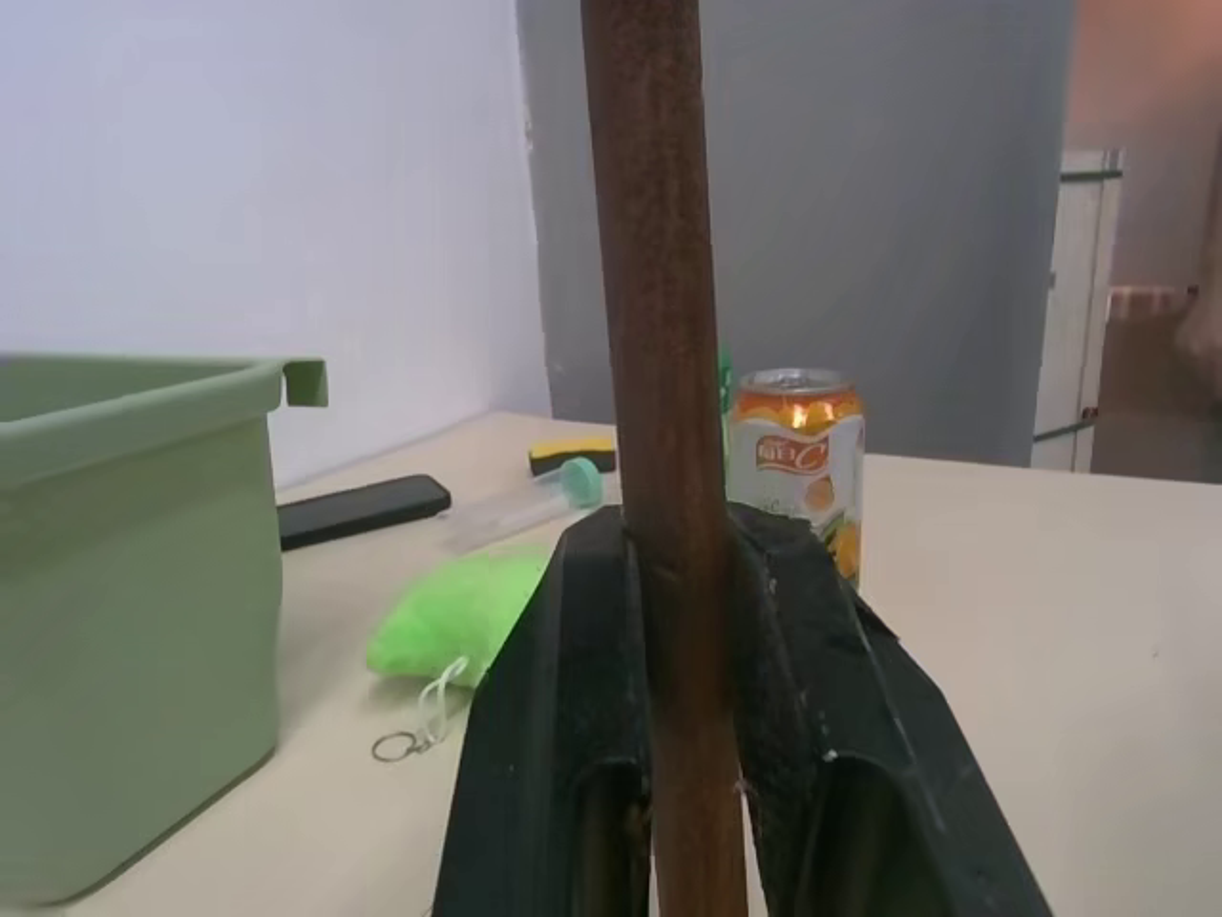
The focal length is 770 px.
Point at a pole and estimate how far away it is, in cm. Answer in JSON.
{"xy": [642, 42], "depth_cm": 7.6}
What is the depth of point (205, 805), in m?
0.270
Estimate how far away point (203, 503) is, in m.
0.244
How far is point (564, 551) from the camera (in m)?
0.087
